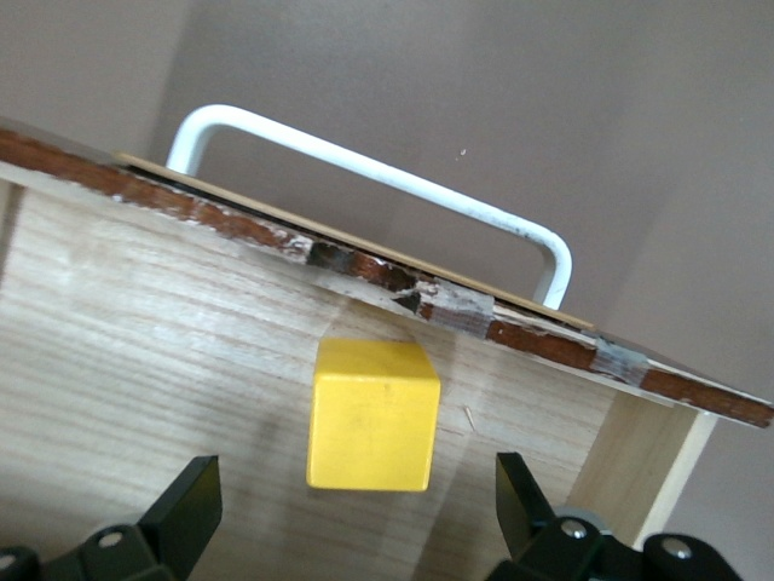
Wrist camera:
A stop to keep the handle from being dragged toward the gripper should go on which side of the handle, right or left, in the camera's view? Right.
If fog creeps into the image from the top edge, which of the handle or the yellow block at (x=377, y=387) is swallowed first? The handle.
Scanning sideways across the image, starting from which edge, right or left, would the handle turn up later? Right.
